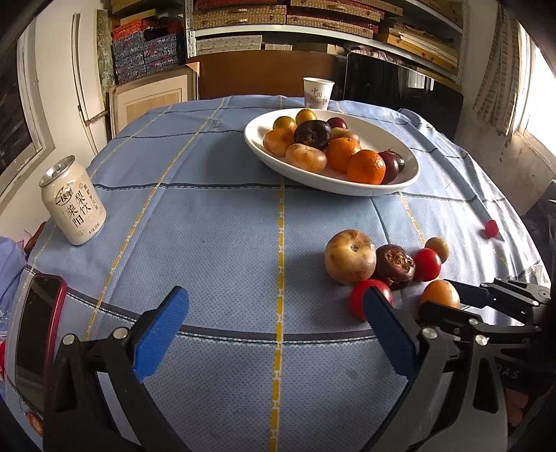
depth of the surface at (158, 202): 22.1 cm
farther target (the surface at (173, 294), the surface at (411, 109)): The surface at (411, 109)
which farther the surface at (325, 361) or the surface at (414, 225): The surface at (414, 225)
estimated depth of the surface at (419, 247): 18.9 cm
viewer distance to the surface at (255, 142): 27.2 cm
d(the surface at (158, 202), the surface at (419, 247)): 29.4 cm
